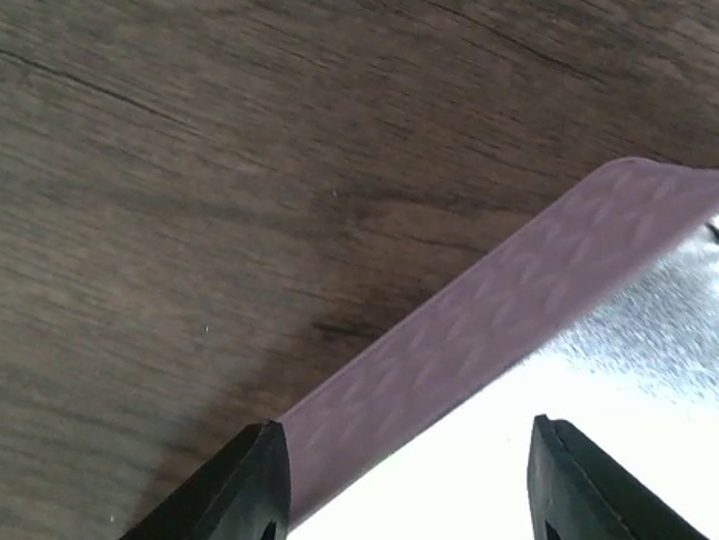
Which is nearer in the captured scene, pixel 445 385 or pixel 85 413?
pixel 445 385

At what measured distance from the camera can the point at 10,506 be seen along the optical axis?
0.509 ft

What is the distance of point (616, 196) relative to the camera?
11.1 centimetres

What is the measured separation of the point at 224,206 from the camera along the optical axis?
13.6 cm

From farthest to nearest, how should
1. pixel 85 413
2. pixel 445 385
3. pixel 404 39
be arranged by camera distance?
pixel 85 413 > pixel 404 39 > pixel 445 385

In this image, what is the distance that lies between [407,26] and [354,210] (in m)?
0.041

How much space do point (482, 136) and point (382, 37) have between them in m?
0.030

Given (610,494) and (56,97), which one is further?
(56,97)

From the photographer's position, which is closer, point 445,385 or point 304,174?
point 445,385

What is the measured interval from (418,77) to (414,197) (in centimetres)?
2.6

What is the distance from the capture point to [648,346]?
5.29 inches

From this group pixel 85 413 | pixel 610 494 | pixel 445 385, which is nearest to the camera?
pixel 610 494

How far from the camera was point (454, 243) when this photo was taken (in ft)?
0.449

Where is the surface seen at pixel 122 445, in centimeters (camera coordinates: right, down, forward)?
(-5.6, 4.2, 15.1)

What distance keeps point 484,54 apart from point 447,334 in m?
0.061

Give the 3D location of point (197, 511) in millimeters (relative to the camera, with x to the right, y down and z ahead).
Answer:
(-18, 27, 69)

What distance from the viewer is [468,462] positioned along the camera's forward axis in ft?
0.478

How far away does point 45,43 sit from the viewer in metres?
0.129

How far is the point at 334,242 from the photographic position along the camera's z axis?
0.138 m

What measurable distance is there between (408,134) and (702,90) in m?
0.067

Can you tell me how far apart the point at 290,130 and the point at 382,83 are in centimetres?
2.3

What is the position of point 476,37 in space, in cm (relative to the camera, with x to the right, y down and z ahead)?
(2.5, -5.0, 12.6)

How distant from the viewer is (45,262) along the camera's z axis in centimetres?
14.1
